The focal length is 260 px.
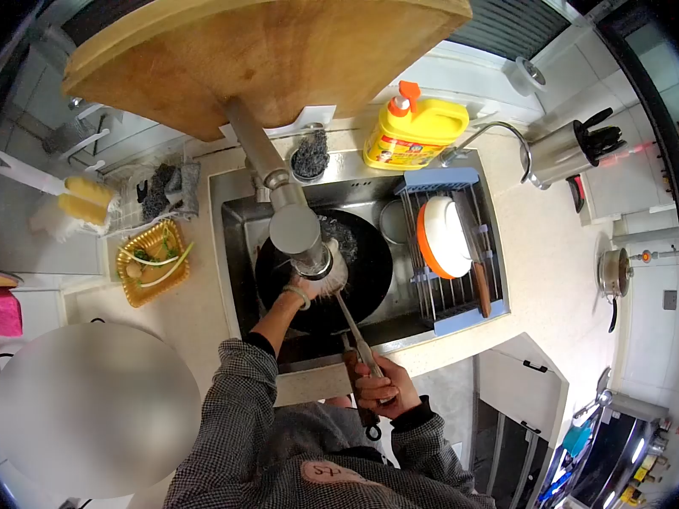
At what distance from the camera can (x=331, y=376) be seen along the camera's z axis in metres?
0.50

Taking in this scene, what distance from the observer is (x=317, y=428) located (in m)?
0.55

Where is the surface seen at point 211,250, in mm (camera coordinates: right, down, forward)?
(-262, -10, 489)

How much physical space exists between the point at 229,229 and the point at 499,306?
26.27 inches

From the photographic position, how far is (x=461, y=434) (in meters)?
1.44

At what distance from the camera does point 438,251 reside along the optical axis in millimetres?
541

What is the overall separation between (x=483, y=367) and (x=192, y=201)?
1.53 metres

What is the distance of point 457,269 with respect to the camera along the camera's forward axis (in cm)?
55.0

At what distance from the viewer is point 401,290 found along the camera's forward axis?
0.91 m

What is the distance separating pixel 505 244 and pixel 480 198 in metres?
0.14

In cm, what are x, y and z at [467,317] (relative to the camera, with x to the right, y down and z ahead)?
(30.0, 14.5, 54.9)

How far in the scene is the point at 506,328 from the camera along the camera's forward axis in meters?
0.57

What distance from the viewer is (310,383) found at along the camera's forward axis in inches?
19.57

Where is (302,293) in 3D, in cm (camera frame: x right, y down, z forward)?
(-7.4, 7.8, 52.1)

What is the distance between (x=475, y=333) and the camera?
1.861 feet

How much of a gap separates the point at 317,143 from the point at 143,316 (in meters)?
0.55

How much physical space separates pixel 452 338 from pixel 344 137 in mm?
529
